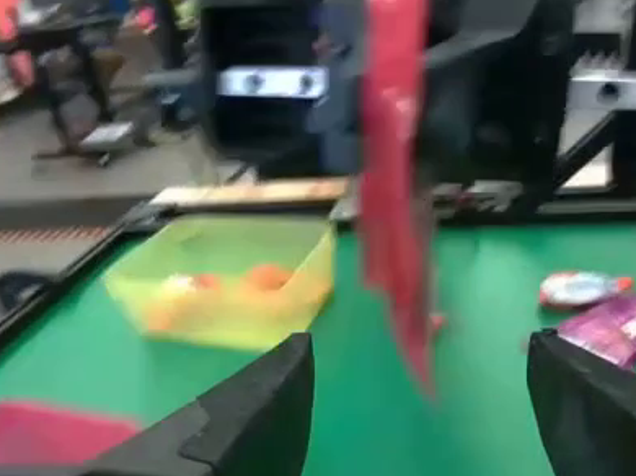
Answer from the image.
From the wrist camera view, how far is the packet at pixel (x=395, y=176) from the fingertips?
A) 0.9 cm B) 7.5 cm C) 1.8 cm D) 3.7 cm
D
